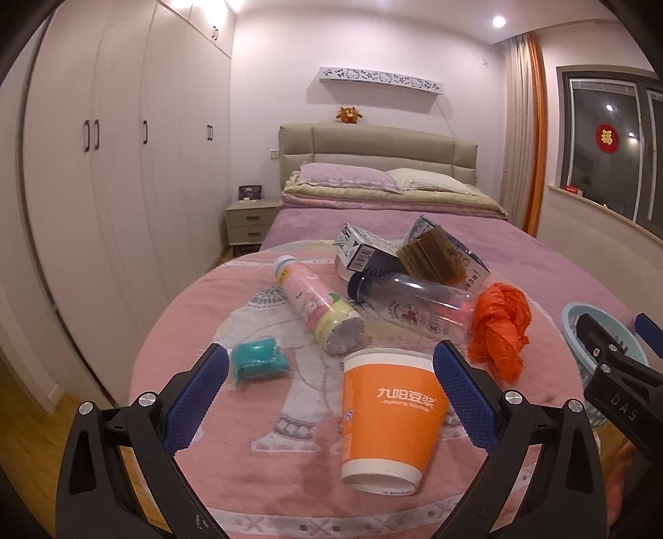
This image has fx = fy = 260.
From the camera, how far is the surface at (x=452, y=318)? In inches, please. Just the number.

10.0

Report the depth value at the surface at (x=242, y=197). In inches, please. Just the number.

90.7

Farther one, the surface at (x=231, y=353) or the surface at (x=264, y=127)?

surface at (x=264, y=127)

